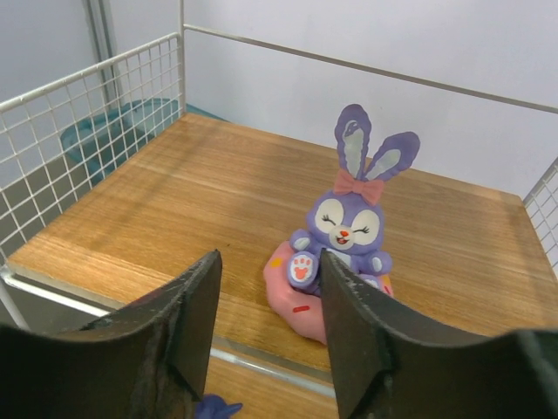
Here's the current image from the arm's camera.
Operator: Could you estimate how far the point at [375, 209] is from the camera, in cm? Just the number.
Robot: 15.5
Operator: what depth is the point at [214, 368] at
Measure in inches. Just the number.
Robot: 14.7
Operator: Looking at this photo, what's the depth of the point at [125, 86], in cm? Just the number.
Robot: 73.2
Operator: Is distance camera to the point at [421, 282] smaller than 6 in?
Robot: No
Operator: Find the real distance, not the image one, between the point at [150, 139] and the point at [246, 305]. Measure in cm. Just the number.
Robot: 18.1
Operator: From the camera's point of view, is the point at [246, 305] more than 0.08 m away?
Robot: Yes
